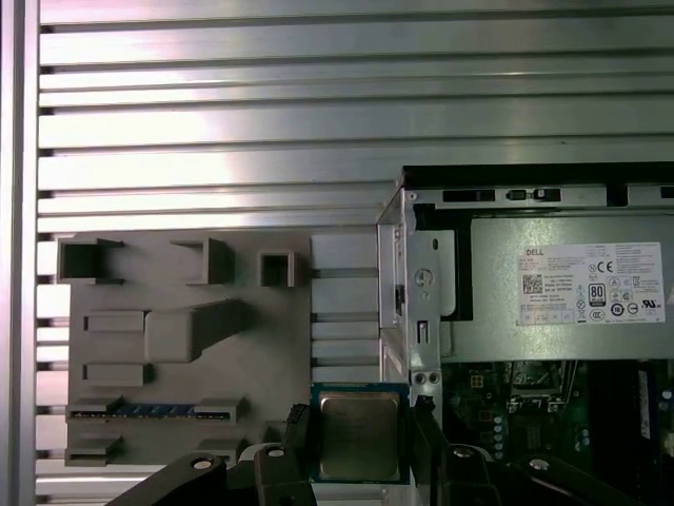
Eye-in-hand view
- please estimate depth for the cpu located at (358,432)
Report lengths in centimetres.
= 15.1
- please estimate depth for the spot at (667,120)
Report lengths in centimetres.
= 38.0
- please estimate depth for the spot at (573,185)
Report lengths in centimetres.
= 21.2
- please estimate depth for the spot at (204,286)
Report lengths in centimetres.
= 37.5
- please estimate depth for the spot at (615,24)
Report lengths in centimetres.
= 38.5
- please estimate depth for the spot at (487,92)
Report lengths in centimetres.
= 38.5
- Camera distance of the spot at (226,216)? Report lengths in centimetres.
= 38.5
